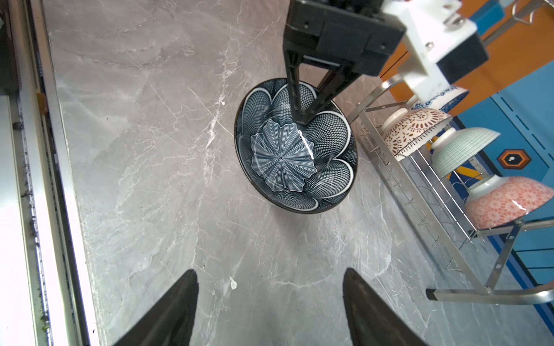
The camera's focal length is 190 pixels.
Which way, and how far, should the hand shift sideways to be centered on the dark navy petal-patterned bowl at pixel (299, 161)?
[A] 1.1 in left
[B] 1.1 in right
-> [B] 1.1 in right
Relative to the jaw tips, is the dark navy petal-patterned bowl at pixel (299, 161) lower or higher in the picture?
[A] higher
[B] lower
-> [A] higher
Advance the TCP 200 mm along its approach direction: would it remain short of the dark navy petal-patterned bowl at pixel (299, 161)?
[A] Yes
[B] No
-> [B] No
